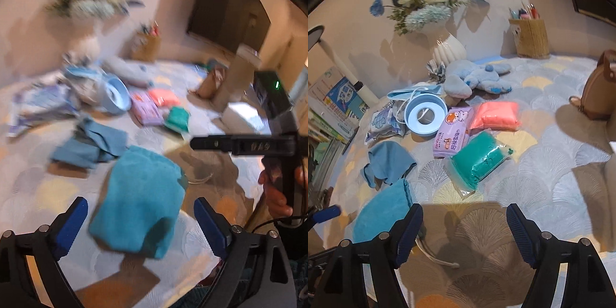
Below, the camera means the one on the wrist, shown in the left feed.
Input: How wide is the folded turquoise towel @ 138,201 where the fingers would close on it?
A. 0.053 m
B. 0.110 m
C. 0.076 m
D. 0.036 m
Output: C.
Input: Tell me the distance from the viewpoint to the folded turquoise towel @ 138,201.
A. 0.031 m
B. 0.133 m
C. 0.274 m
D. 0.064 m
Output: B.
